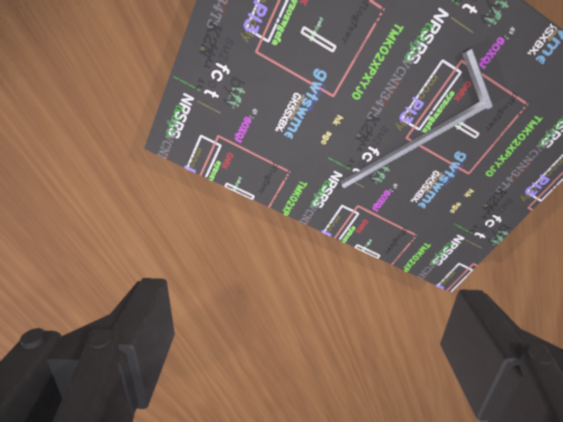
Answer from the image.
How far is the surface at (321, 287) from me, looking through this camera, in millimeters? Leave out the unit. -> 212
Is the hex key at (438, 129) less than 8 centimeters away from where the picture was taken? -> No
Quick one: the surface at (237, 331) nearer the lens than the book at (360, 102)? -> No
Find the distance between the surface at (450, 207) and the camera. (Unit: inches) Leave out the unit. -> 6.6
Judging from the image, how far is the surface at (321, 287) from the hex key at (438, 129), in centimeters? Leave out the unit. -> 11.3
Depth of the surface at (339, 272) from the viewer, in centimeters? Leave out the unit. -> 20.6
